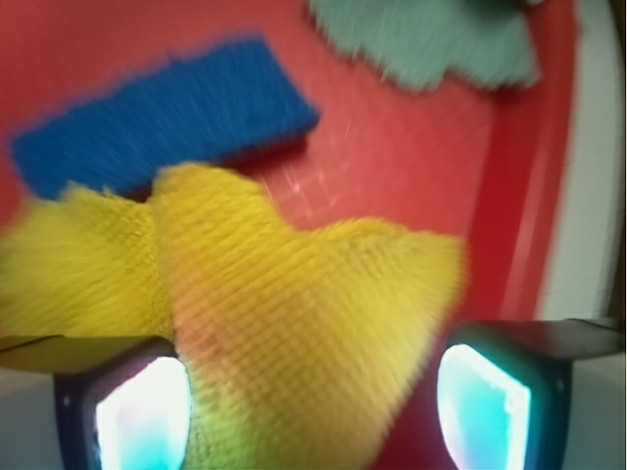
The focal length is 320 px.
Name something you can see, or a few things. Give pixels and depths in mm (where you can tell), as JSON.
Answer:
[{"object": "blue sponge", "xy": [162, 113], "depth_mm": 72}, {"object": "yellow cloth", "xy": [294, 304]}]

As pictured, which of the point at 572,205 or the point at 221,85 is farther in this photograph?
the point at 572,205

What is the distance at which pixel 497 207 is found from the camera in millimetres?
90

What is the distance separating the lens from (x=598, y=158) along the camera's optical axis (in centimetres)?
11.0

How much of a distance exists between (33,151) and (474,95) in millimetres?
124

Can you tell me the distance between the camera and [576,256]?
10.5 cm

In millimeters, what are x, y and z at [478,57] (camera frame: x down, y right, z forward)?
(-58, 57, 97)

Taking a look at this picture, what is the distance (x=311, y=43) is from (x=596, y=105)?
0.371 feet

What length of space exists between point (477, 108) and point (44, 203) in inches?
4.81

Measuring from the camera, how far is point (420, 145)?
0.097 m

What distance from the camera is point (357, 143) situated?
0.312 feet

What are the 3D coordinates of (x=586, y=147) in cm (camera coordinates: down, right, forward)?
(-3.4, 10.7, 11.0)

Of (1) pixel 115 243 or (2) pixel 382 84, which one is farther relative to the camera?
(2) pixel 382 84

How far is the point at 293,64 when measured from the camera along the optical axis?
0.096m

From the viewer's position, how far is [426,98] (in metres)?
0.098

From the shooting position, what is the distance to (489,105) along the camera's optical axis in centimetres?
10.0
